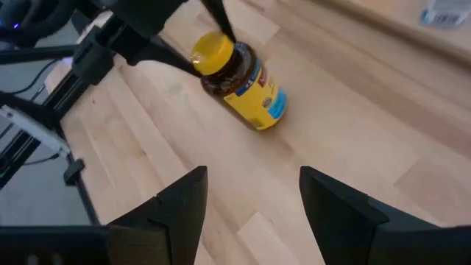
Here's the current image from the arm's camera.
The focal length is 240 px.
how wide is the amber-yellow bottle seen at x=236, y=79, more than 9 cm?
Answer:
No
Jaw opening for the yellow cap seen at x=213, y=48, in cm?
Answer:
4 cm
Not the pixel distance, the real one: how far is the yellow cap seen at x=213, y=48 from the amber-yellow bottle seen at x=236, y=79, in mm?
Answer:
40 mm
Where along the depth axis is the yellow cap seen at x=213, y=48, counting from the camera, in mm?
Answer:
241 mm
